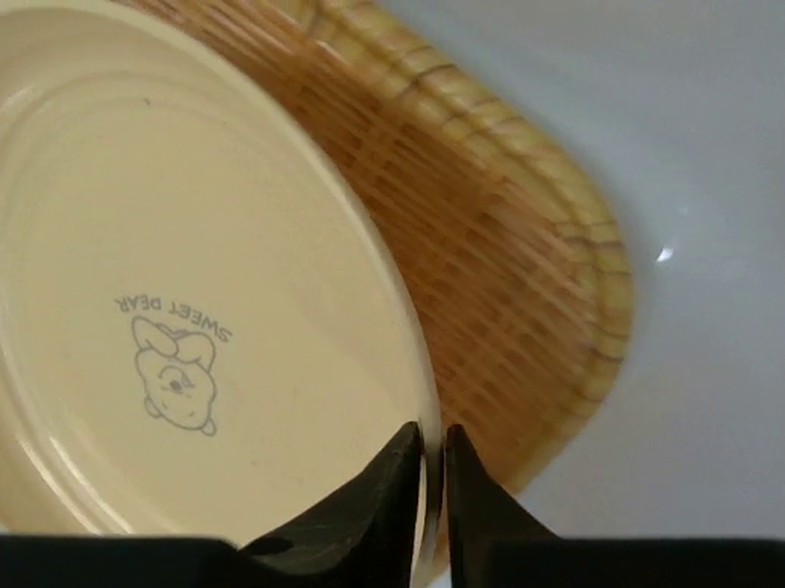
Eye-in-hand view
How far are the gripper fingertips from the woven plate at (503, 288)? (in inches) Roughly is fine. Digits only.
2

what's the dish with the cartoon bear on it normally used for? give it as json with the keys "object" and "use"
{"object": "dish", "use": "holding or serving food"}

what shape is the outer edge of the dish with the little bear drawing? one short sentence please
it has a smooth, curved edge that looks round or oval.

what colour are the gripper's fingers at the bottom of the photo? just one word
black

